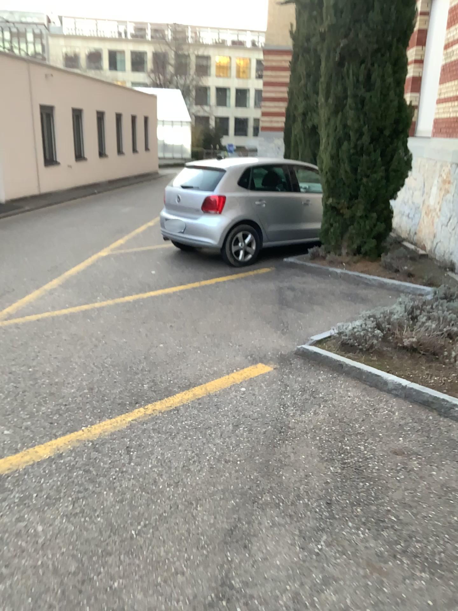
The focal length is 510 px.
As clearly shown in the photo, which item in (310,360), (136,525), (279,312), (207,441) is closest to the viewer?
(136,525)

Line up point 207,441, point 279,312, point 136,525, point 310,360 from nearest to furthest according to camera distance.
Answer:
1. point 136,525
2. point 207,441
3. point 310,360
4. point 279,312

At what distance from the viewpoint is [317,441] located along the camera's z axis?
2.82m

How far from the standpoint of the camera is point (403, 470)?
2.56 metres

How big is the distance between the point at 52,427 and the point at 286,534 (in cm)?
150

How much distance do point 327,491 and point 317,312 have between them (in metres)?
2.61

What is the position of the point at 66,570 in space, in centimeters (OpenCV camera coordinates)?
(-62, 104, 196)

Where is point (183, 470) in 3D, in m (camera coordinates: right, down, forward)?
(-0.22, 0.86, 2.57)

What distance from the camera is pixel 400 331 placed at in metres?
3.98

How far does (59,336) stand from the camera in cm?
427

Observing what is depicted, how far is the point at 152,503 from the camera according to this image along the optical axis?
7.62 feet

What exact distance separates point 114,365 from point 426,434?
216 centimetres

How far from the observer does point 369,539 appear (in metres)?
2.12

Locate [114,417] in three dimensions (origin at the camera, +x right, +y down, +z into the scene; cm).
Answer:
(-66, 69, 295)

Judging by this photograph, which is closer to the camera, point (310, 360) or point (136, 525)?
point (136, 525)

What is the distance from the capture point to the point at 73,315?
477cm

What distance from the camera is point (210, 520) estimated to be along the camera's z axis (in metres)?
2.23

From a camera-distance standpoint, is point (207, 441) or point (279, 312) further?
point (279, 312)

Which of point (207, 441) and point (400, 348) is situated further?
point (400, 348)

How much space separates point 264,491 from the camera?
2.42 metres

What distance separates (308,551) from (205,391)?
1448 mm

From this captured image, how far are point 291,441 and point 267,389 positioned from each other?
0.64m

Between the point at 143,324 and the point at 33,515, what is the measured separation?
2457 mm
